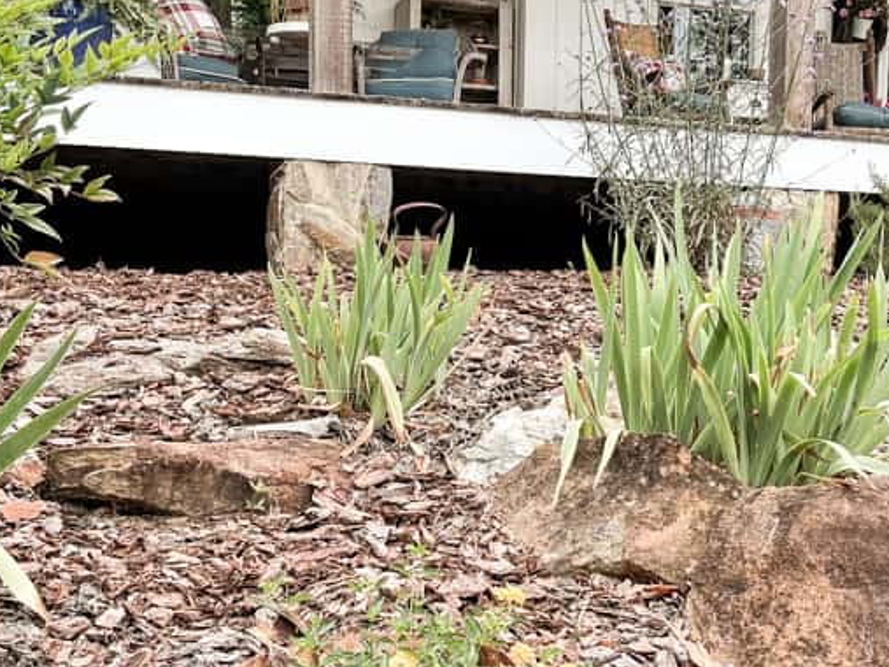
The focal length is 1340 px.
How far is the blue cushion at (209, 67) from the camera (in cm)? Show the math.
Edge pixels: (176, 67), (239, 70)
Real size ≈ 32.3 cm
Apparent size = √((239 - 176)² + (70 - 67)²) = 63 px
Depth = focal length · real size / apparent size = 1340 · 32.3 / 63 = 687.0 cm
